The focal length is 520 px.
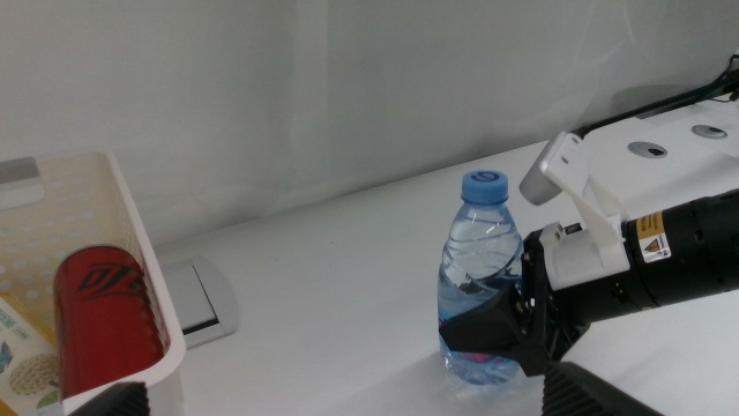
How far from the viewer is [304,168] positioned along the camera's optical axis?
590 millimetres

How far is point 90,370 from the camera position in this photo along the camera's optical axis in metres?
0.287

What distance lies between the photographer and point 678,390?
383 mm

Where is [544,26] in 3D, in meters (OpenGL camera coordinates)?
(0.220, 0.243, -0.680)

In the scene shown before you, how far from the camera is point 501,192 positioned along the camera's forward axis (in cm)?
31.8

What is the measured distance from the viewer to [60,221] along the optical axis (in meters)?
0.437

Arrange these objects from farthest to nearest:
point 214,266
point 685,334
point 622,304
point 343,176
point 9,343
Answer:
point 343,176
point 214,266
point 685,334
point 9,343
point 622,304

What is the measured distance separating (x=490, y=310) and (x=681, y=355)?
20.0 centimetres

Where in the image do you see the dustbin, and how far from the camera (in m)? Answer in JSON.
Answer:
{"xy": [127, 254], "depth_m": 0.375}

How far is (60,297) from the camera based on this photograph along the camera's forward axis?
33.6cm

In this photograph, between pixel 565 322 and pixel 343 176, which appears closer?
pixel 565 322

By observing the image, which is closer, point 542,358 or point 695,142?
point 542,358

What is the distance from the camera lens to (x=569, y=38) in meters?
0.721

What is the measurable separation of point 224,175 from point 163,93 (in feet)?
0.353

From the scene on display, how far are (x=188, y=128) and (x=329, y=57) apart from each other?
15.5 centimetres

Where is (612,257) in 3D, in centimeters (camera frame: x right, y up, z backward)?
(13.1, -2.4, -28.8)

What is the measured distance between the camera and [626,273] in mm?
288

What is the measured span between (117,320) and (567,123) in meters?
0.717
